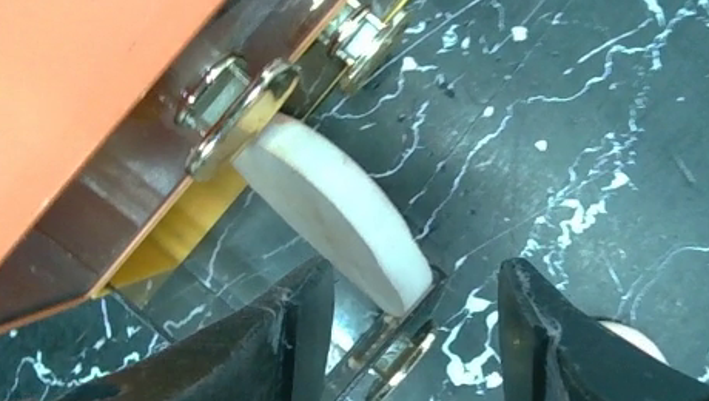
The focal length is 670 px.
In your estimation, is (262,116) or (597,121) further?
(597,121)

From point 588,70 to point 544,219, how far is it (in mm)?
67

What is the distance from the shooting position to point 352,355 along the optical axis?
0.293 meters

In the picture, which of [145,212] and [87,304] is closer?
[145,212]

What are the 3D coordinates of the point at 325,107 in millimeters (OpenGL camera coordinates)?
(-11, 40, -291)

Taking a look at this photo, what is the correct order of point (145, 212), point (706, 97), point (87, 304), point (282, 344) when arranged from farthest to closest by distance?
1. point (87, 304)
2. point (706, 97)
3. point (145, 212)
4. point (282, 344)

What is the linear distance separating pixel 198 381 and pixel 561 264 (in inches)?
8.91

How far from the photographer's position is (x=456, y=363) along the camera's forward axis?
288 millimetres

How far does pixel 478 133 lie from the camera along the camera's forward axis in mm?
283

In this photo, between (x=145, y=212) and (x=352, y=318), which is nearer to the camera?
(x=145, y=212)

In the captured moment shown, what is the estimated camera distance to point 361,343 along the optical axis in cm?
29.3

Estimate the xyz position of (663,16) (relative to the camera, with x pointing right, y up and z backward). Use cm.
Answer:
(13.3, 7.9, -27.1)

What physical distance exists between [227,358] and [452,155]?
207 mm

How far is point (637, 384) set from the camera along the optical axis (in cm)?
7.4

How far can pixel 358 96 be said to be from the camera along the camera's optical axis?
0.289m

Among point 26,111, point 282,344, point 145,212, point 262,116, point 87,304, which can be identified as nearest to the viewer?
point 282,344

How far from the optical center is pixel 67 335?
1.015ft

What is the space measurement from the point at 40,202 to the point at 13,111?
0.020 m

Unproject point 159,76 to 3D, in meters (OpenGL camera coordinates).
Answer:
(-0.040, 0.026, -0.147)

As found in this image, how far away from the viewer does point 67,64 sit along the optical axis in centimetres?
15.0

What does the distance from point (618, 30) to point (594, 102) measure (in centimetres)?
3.3

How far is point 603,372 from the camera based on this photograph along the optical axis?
78 millimetres

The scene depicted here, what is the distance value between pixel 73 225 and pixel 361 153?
5.33 inches
